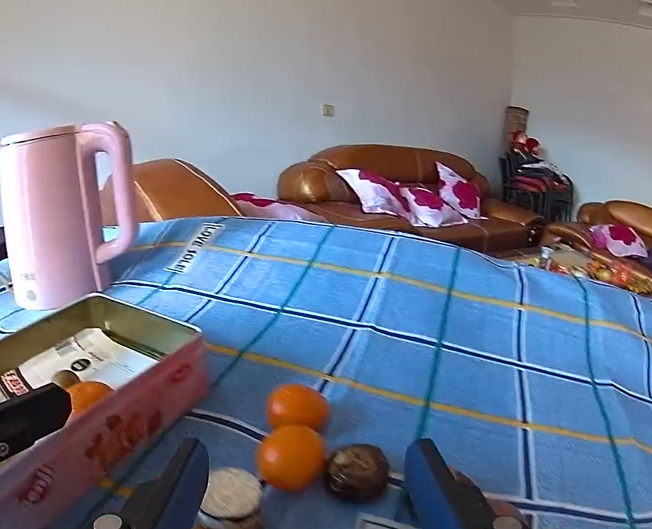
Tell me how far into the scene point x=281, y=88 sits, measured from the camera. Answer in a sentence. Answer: In this image, the depth of point x=281, y=88 is roughly 252.1 centimeters.
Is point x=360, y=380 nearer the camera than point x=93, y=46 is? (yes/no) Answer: Yes.
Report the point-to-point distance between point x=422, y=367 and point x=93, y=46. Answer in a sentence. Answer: The distance separating point x=422, y=367 and point x=93, y=46 is roughly 243.0 centimeters.
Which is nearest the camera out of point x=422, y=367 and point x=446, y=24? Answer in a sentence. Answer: In the depth comparison of point x=422, y=367 and point x=446, y=24, the closer one is point x=422, y=367.
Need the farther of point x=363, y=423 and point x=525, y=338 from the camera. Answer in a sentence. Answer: When point x=363, y=423 and point x=525, y=338 are compared by camera distance, the farther is point x=525, y=338.
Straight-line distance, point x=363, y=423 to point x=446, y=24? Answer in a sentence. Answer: A straight line from point x=363, y=423 to point x=446, y=24 would be 396.0 centimeters long.
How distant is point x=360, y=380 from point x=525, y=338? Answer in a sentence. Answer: Going straight from point x=525, y=338 to point x=360, y=380 covers 17.8 centimeters.
